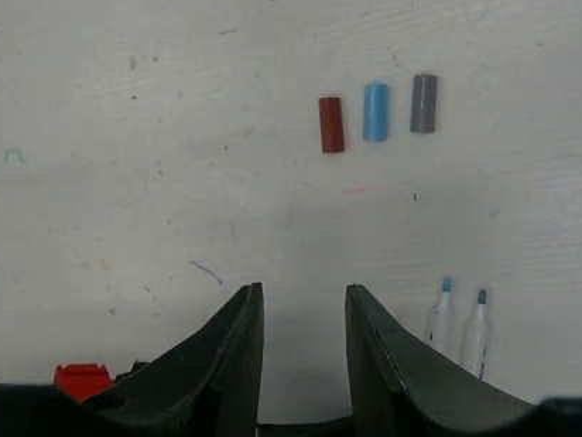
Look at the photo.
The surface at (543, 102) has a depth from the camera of 0.280 meters.
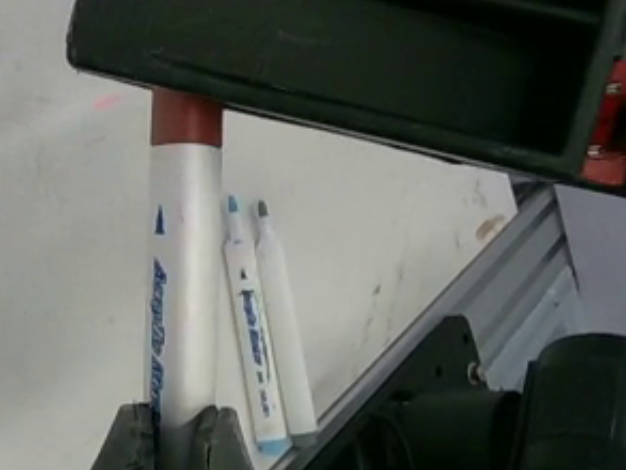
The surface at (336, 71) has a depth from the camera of 0.129 meters.
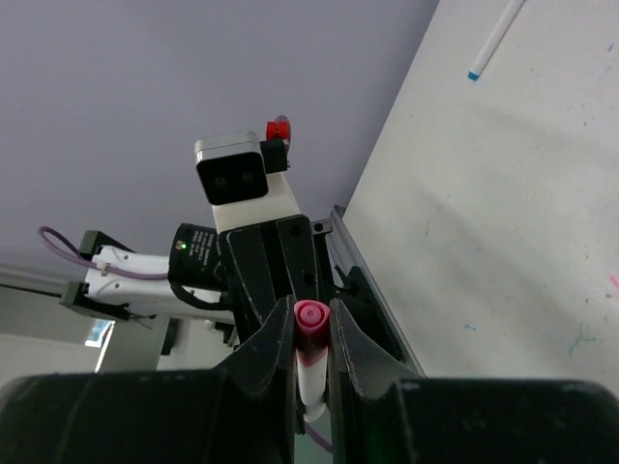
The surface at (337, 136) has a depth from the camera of 0.717 meters.
